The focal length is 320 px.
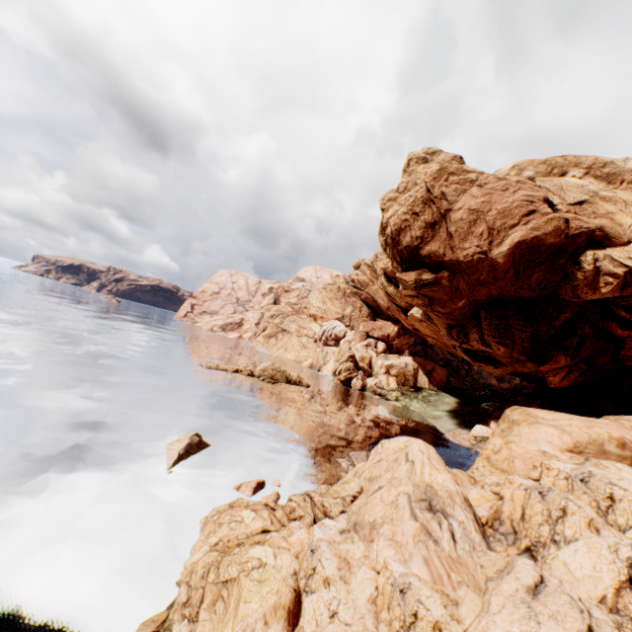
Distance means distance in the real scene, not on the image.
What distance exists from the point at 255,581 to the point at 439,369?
70.4m

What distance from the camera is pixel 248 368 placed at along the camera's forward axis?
46688 millimetres

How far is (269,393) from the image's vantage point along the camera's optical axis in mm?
38938

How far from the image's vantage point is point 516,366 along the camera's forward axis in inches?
1614

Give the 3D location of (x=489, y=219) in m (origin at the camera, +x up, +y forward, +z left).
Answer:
(10.09, 33.12, -18.17)

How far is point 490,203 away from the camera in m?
33.5

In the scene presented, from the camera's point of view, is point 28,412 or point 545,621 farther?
point 28,412

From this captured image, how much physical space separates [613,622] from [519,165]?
168 feet

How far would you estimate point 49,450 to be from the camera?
1470cm

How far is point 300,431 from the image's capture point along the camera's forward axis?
2764 cm

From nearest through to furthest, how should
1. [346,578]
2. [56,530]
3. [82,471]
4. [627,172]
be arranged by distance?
[346,578]
[56,530]
[82,471]
[627,172]

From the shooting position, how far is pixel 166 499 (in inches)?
534

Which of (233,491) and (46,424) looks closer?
(233,491)

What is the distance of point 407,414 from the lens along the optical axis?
51094mm

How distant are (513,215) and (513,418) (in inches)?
1113

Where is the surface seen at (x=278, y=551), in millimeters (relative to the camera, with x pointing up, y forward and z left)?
(-6329, 8492, 995)

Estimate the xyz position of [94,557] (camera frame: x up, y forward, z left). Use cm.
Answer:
(-752, 984, 690)

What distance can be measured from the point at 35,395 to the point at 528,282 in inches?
1746

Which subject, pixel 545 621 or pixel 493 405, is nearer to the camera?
pixel 545 621

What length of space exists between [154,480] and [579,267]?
3949 cm

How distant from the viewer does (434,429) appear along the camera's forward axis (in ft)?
147

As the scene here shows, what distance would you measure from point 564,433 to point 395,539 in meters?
6.55

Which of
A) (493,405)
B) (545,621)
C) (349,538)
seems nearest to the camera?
(545,621)
